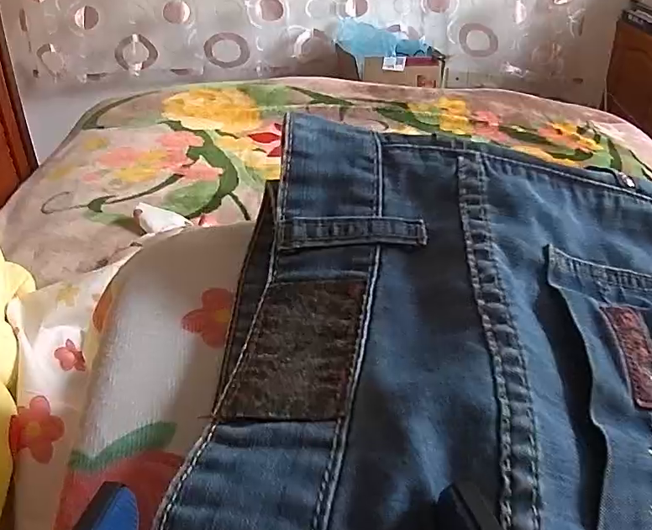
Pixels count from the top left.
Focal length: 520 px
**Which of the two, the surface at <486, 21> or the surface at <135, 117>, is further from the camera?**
surface at <486, 21>

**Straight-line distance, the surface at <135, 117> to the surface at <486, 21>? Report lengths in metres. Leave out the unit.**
1.381

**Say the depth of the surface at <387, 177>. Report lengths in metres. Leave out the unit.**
0.222

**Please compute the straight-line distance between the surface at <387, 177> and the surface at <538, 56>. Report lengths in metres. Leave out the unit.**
1.957

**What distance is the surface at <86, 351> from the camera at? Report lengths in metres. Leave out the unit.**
0.439

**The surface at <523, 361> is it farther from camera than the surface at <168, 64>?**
no

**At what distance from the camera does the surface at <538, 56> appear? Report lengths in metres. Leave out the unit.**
1.815

